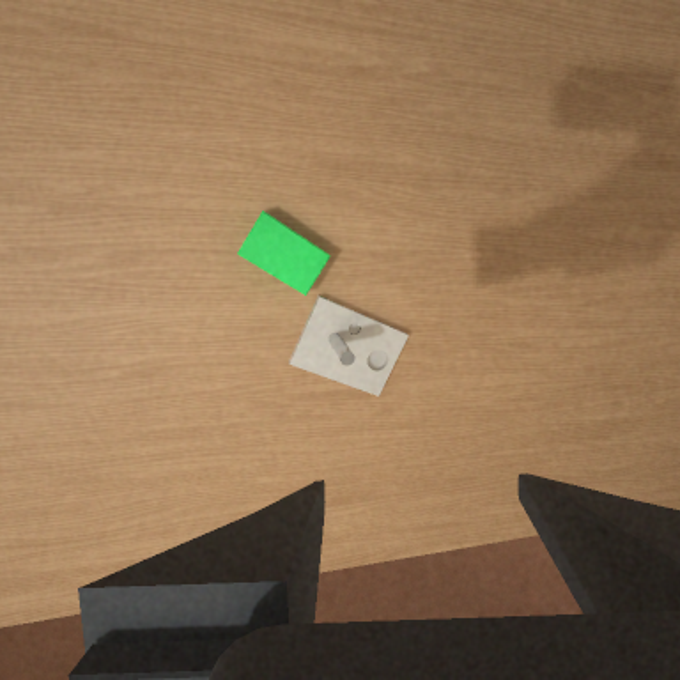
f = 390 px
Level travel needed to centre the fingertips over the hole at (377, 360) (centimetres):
6
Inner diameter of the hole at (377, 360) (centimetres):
2
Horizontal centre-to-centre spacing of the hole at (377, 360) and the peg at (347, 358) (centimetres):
5
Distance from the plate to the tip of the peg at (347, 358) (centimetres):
5
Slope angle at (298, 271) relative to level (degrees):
0
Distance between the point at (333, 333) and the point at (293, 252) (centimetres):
8
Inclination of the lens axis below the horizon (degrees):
71
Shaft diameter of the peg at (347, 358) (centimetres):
1
